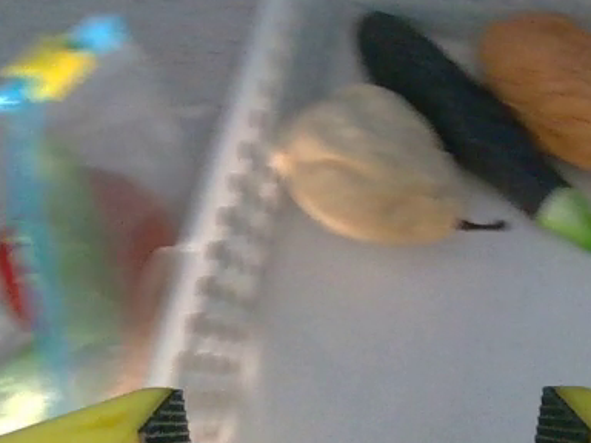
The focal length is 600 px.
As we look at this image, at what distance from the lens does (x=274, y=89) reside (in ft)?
0.876

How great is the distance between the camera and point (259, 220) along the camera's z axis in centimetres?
28.0

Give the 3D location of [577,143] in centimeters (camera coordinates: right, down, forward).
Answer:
(12.3, -3.4, 25.0)

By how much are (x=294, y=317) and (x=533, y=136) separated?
0.470 feet

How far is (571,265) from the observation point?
0.269 meters

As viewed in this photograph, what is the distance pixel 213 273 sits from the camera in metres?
0.244

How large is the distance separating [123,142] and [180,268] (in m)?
0.145

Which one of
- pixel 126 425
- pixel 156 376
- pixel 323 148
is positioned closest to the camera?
pixel 126 425

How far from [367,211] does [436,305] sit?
69 mm

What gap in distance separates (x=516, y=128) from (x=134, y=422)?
0.232m

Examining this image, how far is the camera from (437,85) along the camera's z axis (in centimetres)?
27.5

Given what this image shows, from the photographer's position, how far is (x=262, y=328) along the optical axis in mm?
304

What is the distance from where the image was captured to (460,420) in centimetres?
26.7

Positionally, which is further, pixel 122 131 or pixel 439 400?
pixel 122 131

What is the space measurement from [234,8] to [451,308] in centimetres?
21.6

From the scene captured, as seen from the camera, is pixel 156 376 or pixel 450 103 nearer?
pixel 156 376

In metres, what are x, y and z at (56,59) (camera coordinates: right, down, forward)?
(-0.054, -0.037, 0.140)

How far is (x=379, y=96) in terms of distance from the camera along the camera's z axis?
0.255 meters

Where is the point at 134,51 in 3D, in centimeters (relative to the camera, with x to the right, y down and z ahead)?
(-9.7, -10.3, 37.0)

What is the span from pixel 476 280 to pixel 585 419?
21.2 centimetres

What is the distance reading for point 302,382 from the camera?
0.291 m

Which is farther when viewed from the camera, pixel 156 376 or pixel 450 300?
pixel 450 300

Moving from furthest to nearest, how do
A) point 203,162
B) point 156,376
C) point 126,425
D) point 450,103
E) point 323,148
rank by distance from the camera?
point 203,162, point 450,103, point 323,148, point 156,376, point 126,425
